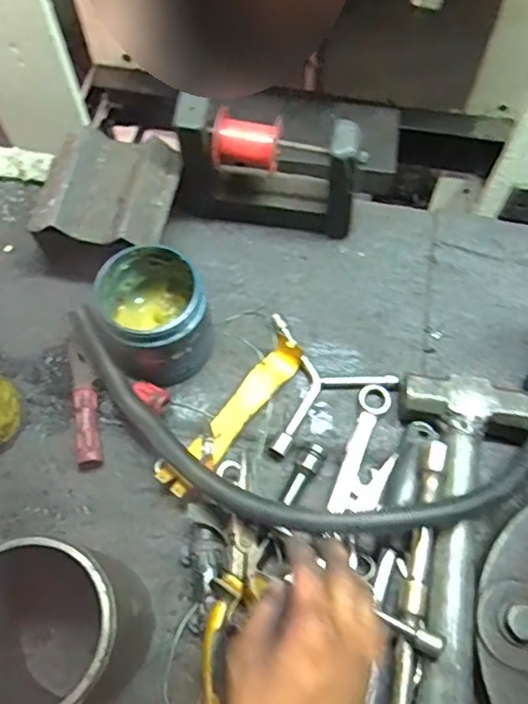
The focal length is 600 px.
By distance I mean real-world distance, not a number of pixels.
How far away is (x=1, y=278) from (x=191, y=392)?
0.232m

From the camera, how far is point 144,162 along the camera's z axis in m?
0.553

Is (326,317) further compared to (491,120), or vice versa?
(491,120)

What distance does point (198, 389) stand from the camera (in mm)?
563

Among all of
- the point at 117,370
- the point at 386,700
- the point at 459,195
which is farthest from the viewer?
the point at 459,195

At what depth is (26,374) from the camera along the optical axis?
1.858 feet

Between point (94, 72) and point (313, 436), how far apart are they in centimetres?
85.8

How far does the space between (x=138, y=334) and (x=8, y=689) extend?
26.8cm

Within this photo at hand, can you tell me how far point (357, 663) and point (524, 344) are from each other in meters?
0.360

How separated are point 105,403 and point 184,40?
2.621ft

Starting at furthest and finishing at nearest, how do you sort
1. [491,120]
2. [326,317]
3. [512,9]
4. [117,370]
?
[491,120] > [512,9] > [326,317] > [117,370]

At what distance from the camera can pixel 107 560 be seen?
0.506 metres

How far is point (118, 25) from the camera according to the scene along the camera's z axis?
102.5 centimetres

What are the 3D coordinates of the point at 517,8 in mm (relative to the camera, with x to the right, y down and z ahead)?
(366, -498, 865)

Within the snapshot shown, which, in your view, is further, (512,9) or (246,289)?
(512,9)

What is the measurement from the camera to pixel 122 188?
56.7cm

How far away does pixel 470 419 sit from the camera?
0.505 meters

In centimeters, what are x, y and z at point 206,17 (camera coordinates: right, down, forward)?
(-10.0, -58.4, 105.0)

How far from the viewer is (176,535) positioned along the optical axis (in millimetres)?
503

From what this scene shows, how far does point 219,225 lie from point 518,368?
1.092 feet

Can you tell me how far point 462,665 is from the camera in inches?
16.49

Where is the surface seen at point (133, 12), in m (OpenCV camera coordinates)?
(-0.222, -0.577, 1.023)
